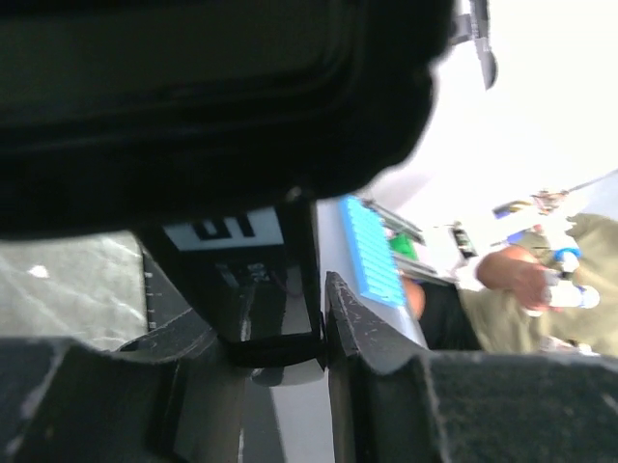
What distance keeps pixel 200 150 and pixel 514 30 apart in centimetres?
112.8

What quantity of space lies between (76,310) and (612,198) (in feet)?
7.680

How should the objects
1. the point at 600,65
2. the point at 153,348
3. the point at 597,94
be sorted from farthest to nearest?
the point at 597,94
the point at 600,65
the point at 153,348

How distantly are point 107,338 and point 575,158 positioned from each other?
6.256 ft

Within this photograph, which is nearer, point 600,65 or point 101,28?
point 101,28

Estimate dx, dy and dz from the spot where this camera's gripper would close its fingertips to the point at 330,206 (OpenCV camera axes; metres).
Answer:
(0.046, -0.064, 0.505)

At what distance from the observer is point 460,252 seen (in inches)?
37.10

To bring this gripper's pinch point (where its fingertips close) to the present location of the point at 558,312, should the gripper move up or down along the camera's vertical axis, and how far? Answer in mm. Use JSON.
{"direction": "down", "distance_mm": 163}

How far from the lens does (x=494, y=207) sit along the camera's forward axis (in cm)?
191.6

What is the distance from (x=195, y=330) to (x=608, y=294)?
1005mm

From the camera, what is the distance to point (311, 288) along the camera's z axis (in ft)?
0.284

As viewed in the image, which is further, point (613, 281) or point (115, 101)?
point (613, 281)

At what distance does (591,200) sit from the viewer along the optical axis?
1901mm

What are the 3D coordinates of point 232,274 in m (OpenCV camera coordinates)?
(-0.016, 0.008, 0.079)

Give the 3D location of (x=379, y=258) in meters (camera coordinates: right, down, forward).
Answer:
(0.126, 0.044, 0.668)

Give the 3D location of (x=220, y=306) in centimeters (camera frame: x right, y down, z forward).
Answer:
(-2.0, 1.6, 8.6)

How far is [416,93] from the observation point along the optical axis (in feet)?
0.147

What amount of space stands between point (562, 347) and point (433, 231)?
38.3 cm

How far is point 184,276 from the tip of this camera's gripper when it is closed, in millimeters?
76

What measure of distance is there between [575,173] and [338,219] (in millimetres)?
1651

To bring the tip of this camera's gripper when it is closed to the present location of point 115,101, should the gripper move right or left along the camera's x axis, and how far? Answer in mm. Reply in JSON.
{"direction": "left", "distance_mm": 16}

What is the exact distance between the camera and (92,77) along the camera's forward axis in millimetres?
42

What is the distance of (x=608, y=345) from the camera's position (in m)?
0.811

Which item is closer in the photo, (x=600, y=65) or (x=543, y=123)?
(x=600, y=65)

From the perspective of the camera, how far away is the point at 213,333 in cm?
8.8

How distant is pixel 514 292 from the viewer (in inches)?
35.54

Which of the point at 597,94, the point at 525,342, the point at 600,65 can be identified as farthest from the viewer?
the point at 597,94
